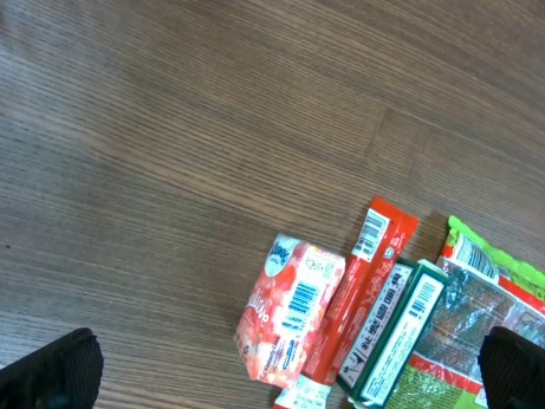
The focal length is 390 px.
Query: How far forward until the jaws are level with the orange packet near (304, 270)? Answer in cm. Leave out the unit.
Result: 8.9
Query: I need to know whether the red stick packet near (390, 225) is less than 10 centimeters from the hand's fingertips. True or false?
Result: False.
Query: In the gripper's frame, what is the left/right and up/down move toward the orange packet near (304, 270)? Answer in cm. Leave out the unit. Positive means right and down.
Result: 0.6, 3.7
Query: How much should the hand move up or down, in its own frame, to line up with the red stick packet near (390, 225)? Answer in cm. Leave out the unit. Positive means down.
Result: 4.6
